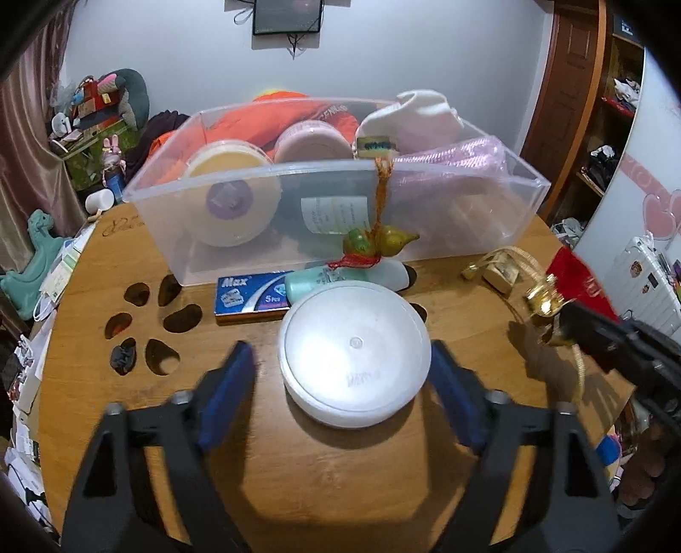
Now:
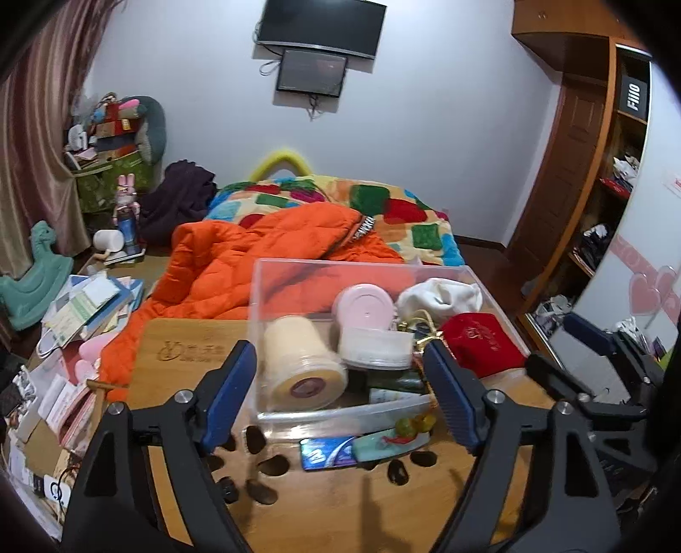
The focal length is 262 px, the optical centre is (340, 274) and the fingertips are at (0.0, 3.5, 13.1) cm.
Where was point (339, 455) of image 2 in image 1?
[264, 296]
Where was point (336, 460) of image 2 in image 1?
[258, 303]
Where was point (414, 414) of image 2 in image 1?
[372, 226]
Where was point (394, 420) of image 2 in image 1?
[343, 239]
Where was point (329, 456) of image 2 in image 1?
[250, 297]
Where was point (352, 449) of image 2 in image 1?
[284, 288]
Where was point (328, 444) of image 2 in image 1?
[252, 283]
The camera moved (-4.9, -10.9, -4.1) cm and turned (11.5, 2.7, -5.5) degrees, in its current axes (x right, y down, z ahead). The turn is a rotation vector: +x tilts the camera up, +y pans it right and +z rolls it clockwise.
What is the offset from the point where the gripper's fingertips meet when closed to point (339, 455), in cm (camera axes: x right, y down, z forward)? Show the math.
Match in image 1: (264, 296)
Lens distortion: too large to triangulate
Depth by eye: about 17.2 cm
Right of the camera: about -0.1 cm
Down from the camera: about 14.4 cm
From the fingertips = (right, down, depth) - fingertips = (-0.1, 14.4, 17.2) - (0.0, 3.5, 13.1) = (-0.1, 10.9, 4.1) cm
Between the fingers? no
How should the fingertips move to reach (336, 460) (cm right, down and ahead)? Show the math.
Match in image 1: (258, 303)
Lens distortion: too large to triangulate
Depth by eye: about 16.8 cm
Right of the camera: about -0.4 cm
Down from the camera: about 14.7 cm
From the fingertips = (right, down, depth) - fingertips = (-0.4, 14.7, 16.8) - (0.0, 3.5, 13.1) = (-0.4, 11.2, 3.7) cm
Between the fingers? no
